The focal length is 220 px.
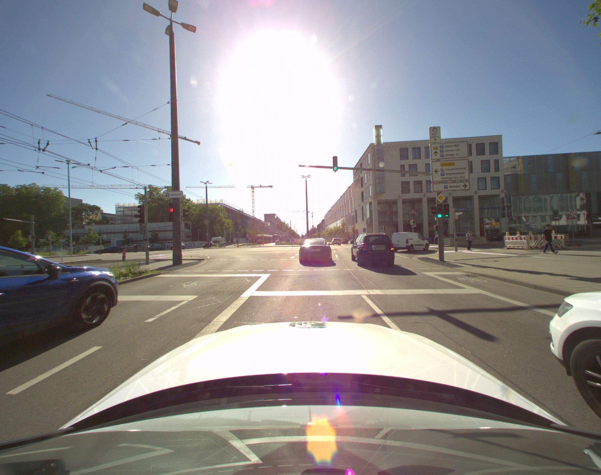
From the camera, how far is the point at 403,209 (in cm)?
4677

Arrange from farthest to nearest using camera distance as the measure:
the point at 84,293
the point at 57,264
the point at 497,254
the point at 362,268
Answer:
the point at 497,254 > the point at 362,268 > the point at 84,293 > the point at 57,264

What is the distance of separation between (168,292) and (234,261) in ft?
26.2

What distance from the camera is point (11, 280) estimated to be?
2.95 m

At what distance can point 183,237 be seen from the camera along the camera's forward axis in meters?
75.7

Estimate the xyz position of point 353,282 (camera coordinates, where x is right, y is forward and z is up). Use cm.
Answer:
(161, 751, -152)

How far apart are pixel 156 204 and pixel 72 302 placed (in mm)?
90137

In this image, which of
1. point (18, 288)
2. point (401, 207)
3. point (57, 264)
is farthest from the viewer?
point (401, 207)

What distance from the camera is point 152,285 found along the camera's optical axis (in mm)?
7515

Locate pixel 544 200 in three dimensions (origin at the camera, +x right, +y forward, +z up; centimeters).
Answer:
(5117, 4799, 761)

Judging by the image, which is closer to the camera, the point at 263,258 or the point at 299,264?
the point at 299,264

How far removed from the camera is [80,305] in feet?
12.4

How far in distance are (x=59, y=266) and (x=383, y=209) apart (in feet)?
170

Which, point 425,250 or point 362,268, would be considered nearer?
point 362,268

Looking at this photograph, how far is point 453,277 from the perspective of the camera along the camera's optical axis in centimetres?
805

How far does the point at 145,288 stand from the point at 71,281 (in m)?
3.69

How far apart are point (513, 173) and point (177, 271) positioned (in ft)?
214

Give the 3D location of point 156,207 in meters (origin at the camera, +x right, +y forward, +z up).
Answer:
(-51.00, 77.47, 9.63)

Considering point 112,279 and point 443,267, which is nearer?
point 112,279

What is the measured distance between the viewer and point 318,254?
42.1 ft

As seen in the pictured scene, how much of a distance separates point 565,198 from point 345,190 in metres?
51.6

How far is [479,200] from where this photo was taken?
45723mm

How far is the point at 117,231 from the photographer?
71.3 meters
